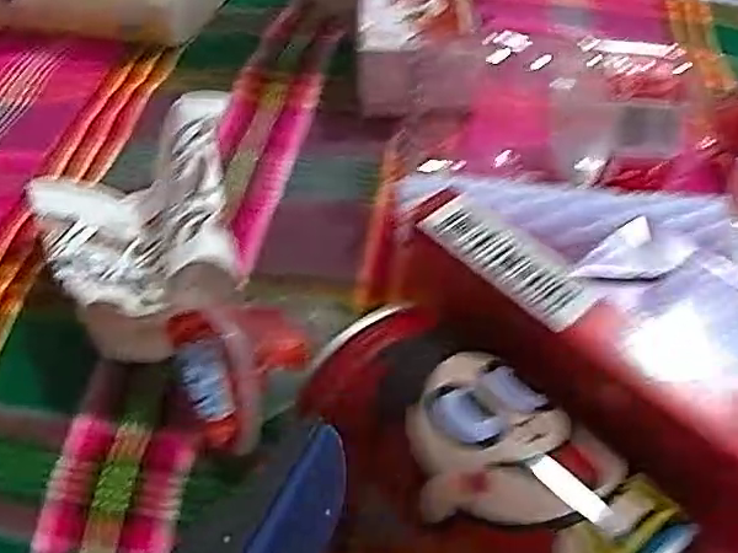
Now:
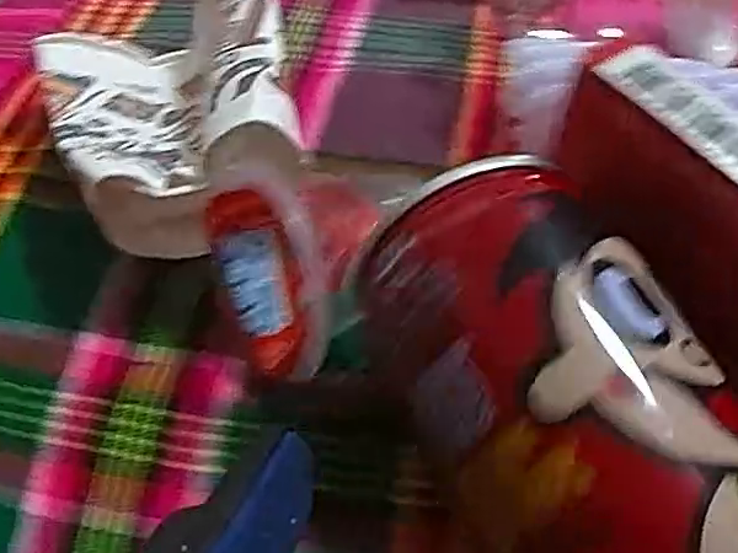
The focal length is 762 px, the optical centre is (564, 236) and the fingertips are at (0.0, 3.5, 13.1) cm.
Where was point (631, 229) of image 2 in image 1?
[466, 334]
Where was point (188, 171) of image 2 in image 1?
[155, 295]
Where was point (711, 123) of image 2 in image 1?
[508, 256]
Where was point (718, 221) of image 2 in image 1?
[524, 330]
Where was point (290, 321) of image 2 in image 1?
[232, 410]
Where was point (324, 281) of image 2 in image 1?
[256, 382]
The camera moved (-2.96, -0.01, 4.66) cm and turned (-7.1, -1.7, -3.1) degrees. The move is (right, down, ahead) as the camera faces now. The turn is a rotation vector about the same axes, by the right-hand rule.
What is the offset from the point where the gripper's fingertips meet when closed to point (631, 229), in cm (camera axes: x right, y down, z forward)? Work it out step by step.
In image 1: (466, 334)
Lens distortion: small
With the camera's turn undone = (466, 334) rotated by (7.1, 1.7, 3.1) degrees = (487, 234)
Parallax in x = 487 − 631 = -144 px
Pixels from centre = 487 − 564 = -77 px
Depth = (focal length × move right − pixels from centre × move ahead) ÷ parallax = (762 × (-2.96) − (-77) × 4.66) ÷ (-144) = (-2255.52 − (-358.82)) ÷ (-144) = -1896.7 ÷ (-144) = 13.2 cm
Right of the camera = (x − centre x) × depth ÷ focal length = (631 − 564) × 13.2 ÷ 762 = 1.2 cm
Down from the camera = (y − centre y) × depth ÷ focal length = (229 − 236) × 13.2 ÷ 762 = -0.1 cm
Offset = (right, down, depth) − fingertips = (1.2, -0.1, 13.2) − (0.0, 3.5, 13.1) = (1.2, -3.6, 0.1) cm
Is that point where the fingertips would close? no
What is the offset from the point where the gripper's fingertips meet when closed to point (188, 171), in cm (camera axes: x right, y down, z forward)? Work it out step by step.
In image 1: (155, 295)
Lens distortion: too large to triangulate
Depth ≈ 14.2 cm
Right of the camera ≈ -7.7 cm
Down from the camera ≈ -1.3 cm
Offset = (right, down, depth) − fingertips = (-7.7, -1.3, 14.2) − (0.0, 3.5, 13.1) = (-7.7, -4.8, 1.1) cm
Is that point where the fingertips would close? no
